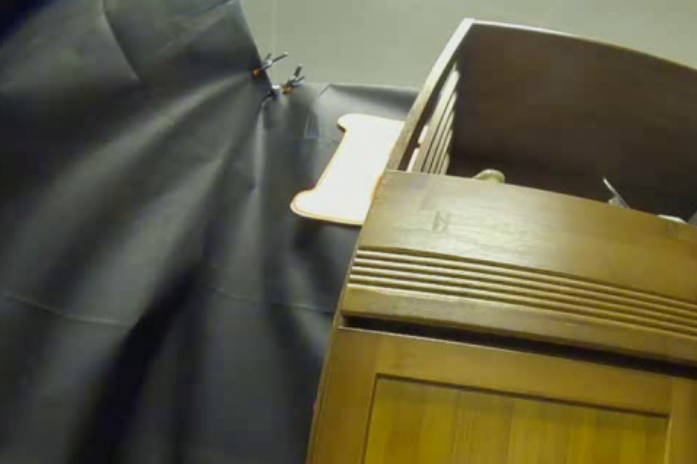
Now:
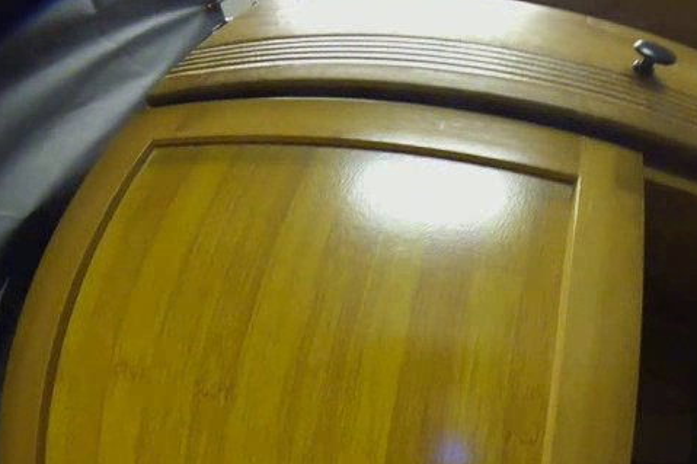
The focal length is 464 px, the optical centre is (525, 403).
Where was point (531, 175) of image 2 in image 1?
[643, 415]
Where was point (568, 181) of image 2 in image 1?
[664, 416]
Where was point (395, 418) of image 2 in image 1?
out of view
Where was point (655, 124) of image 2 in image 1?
out of view
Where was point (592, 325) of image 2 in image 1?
out of view
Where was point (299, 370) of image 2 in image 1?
out of view
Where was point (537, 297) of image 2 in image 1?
out of view
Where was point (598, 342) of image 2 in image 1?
out of view
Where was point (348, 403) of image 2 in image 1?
out of view
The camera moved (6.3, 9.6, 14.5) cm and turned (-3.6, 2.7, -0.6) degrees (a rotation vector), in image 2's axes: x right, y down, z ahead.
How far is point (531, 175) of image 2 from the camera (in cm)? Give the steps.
In image 1: (643, 415)
Lens distortion: too large to triangulate
Depth by eye ~ 16.8 cm
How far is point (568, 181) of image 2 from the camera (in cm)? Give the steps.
In image 1: (664, 416)
Lens distortion: too large to triangulate
Depth by eye ~ 17.2 cm
